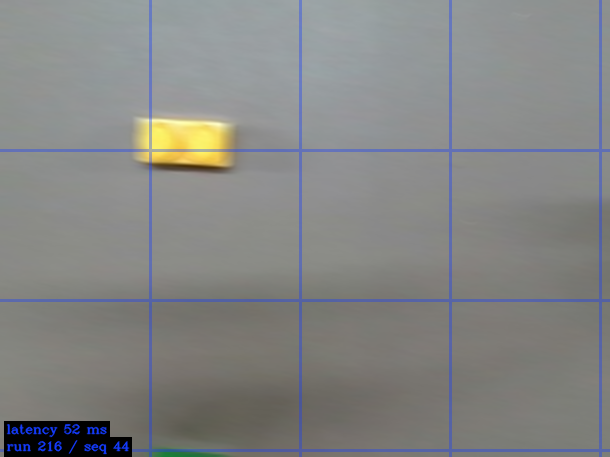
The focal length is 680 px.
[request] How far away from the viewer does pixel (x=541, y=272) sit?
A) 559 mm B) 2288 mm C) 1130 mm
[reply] A)
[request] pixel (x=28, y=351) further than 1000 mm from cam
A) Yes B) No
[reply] B)
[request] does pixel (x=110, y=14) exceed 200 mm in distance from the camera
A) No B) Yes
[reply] B)
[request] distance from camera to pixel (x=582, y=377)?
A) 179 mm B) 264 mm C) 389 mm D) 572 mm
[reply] D)
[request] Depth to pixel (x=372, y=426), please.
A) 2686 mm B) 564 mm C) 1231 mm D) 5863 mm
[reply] B)
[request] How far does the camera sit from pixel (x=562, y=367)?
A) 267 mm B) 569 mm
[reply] B)
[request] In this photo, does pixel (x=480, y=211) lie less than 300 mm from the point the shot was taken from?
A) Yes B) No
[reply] B)
